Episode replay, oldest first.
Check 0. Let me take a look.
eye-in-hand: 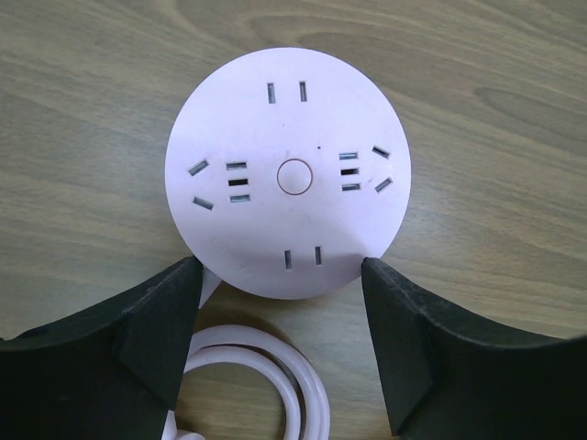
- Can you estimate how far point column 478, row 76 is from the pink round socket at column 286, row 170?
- 122 millimetres
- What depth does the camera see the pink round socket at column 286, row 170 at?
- 137 millimetres
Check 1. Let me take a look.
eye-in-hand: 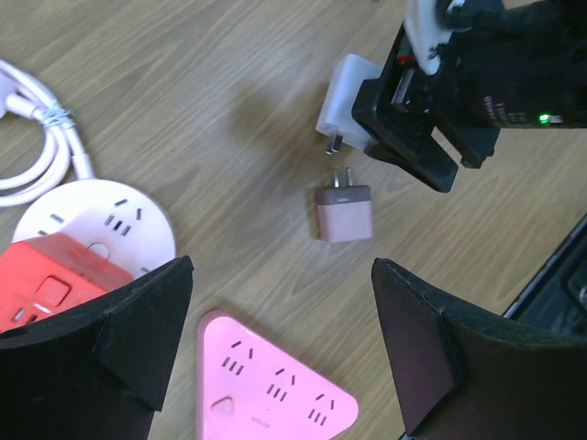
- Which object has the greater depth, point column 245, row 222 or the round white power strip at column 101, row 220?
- point column 245, row 222
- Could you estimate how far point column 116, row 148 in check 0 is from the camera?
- 157 millimetres
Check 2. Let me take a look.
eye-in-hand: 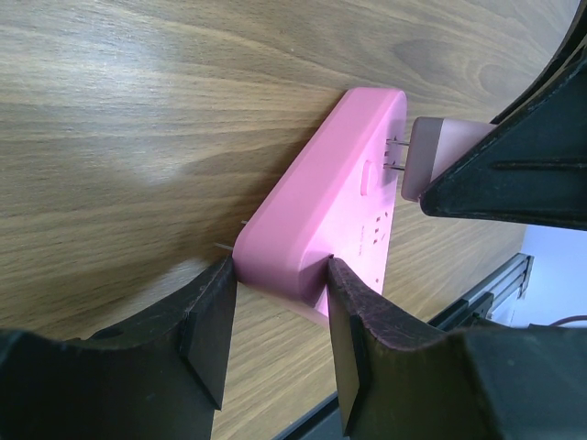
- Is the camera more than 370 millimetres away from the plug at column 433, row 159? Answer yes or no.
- no
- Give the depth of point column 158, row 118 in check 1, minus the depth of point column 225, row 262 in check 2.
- 136 millimetres
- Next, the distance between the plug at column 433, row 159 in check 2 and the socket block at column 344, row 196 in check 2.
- 49 millimetres
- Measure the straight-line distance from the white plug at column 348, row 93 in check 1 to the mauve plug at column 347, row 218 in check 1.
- 96 millimetres
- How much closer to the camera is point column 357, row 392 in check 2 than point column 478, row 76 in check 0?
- 102 millimetres
